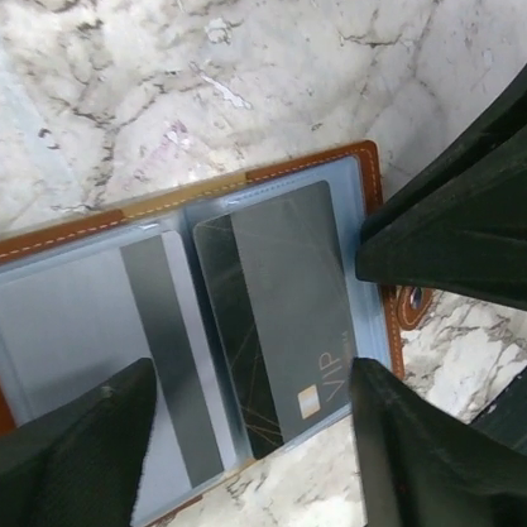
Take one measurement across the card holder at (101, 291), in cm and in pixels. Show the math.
Actual size ≈ 9.5 cm
Edges: (136, 202), (223, 473)
Size in the image = √((223 - 136)² + (473 - 202)²) = 285 px
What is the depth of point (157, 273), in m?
0.160
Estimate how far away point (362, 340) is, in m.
0.212
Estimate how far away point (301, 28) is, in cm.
18.1
